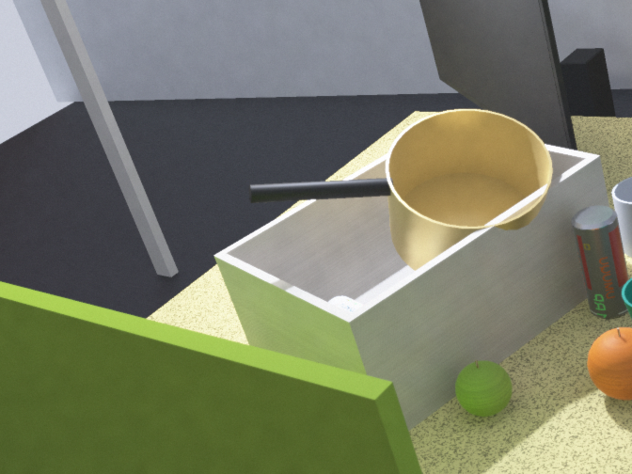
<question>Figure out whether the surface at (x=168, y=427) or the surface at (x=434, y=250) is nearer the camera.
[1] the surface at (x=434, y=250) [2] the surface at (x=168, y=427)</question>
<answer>2</answer>
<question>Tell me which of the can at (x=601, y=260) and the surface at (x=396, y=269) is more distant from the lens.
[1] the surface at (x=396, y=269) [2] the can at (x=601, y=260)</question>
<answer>1</answer>
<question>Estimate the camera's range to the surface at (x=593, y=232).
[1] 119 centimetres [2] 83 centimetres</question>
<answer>1</answer>
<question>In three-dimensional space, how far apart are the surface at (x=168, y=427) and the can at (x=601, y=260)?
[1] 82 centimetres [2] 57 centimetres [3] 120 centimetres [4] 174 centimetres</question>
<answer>2</answer>
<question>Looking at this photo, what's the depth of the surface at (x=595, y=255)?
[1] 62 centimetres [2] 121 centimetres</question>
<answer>2</answer>
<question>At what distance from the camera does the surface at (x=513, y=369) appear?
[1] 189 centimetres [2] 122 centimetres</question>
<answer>2</answer>
